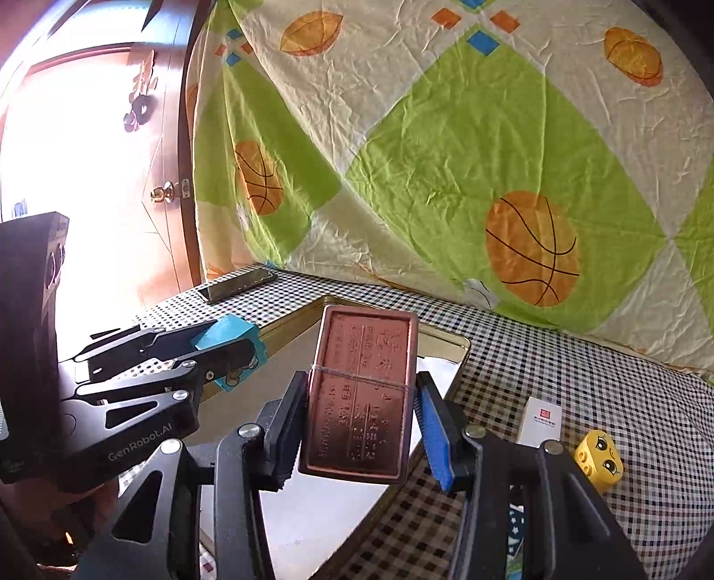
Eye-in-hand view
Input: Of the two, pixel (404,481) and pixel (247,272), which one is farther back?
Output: The farther one is pixel (247,272).
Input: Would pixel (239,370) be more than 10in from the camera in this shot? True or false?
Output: False
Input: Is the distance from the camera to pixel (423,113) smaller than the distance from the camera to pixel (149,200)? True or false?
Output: True
